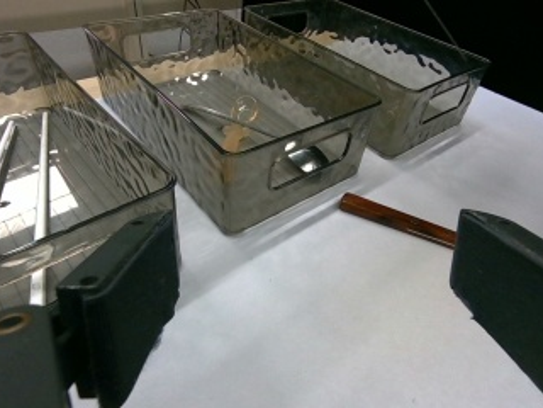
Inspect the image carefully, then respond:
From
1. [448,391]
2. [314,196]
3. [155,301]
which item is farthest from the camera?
[314,196]

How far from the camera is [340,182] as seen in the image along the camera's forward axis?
13.30 inches

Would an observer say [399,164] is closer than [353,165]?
No

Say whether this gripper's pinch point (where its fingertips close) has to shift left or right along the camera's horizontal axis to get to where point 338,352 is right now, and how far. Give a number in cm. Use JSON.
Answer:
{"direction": "right", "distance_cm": 2.6}

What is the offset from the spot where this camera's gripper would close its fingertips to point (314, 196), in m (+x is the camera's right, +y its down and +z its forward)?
(0.024, -0.014, 0.208)

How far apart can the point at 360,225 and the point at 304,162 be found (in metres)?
0.09

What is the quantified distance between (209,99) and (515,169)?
1.137 feet

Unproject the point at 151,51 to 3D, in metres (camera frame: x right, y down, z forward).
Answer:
(-0.136, -0.173, 0.423)

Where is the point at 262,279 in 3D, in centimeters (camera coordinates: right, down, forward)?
(-0.6, 5.2, 25.4)

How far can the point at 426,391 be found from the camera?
0.674 ft

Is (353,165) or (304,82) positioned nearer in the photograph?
(353,165)

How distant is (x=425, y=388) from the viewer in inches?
8.13

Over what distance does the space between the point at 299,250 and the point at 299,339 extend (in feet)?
0.23

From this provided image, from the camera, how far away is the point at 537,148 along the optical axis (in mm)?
419

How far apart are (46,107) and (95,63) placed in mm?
66

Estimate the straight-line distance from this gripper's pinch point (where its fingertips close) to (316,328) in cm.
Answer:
13.7

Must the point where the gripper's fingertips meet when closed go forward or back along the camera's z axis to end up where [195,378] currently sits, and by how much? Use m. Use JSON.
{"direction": "forward", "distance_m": 0.090}

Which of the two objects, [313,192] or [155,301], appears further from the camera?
[313,192]

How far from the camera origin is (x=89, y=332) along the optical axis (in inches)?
2.51

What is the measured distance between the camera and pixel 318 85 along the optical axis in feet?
1.15

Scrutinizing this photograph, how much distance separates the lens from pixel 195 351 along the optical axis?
0.21 m

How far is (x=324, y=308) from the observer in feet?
0.79

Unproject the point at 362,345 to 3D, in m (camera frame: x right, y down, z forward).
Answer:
(0.056, 0.087, 0.223)

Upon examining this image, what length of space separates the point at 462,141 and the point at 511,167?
0.06 metres

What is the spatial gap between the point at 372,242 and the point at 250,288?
10.5cm

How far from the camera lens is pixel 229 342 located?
219 mm

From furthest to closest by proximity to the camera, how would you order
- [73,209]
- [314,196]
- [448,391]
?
[314,196] → [73,209] → [448,391]
